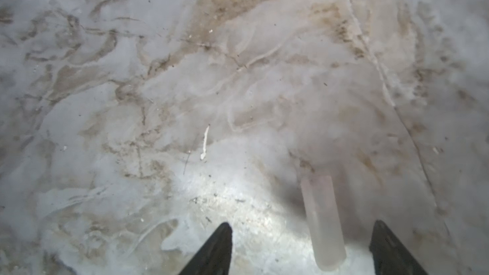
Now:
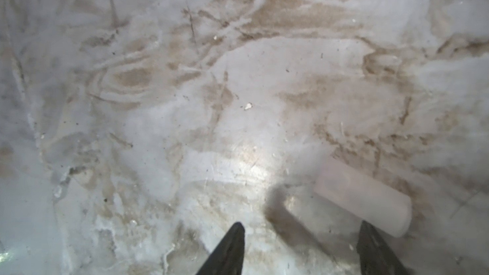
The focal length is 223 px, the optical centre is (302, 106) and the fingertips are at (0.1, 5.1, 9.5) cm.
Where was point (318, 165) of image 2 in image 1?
[111, 170]
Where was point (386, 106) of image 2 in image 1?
[134, 117]
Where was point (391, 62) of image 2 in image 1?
[129, 89]
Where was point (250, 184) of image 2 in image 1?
[78, 202]
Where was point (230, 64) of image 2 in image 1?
[49, 124]
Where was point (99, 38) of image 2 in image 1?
out of view
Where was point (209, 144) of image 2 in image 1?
[49, 184]
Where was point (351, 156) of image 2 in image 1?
[125, 156]
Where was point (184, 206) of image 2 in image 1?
[44, 237]
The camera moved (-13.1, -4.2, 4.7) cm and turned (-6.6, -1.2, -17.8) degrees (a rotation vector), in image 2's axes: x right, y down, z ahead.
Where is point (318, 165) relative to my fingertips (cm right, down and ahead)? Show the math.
Match in image 1: (111, 170)
Lens distortion: small
Corrected for the turn = (111, 170) rotated by (6.6, 1.2, 17.8) degrees = (115, 84)
Shift in x = 115 - 318 = -203 px
Pixels from centre = 115 - 302 = -187 px
Depth = (focal length × move right - pixels from centre × move ahead) / shift = (223 × (-13.1) - (-187) × 4.7) / (-203) = (-2921.3 - (-878.9)) / (-203) = -2042.4 / (-203) = 10.1 cm
Right of the camera ≈ 0.7 cm
Down from the camera ≈ 2.4 cm
Offset = (right, down, depth) - fingertips = (0.7, 2.4, 10.1) - (0.1, 5.1, 9.5) = (0.6, -2.7, 0.6) cm
If I closed now, would that point be between the fingertips? no
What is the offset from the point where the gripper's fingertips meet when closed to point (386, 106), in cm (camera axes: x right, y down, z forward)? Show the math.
Match in image 1: (134, 117)
Lens distortion: small
Corrected for the turn = (134, 117) rotated by (6.6, 1.2, 17.8) degrees = (147, 41)
Shift in x = 147 - 386 = -239 px
Pixels from centre = 147 - 302 = -155 px
Depth = (focal length × move right - pixels from centre × move ahead) / shift = (223 × (-13.1) - (-155) × 4.7) / (-239) = (-2921.3 - (-728.5)) / (-239) = -2192.8 / (-239) = 9.2 cm
Right of the camera = (x - centre x) × depth / focal length = (386 - 302) × 9.2 / 223 = 3.5 cm
Down from the camera = (y - centre y) × depth / focal length = (106 - 106) × 9.2 / 223 = 0.0 cm
Offset = (right, down, depth) - fingertips = (3.5, 0.0, 9.2) - (0.1, 5.1, 9.5) = (3.4, -5.1, -0.3) cm
If I closed now, would that point be between the fingertips? no
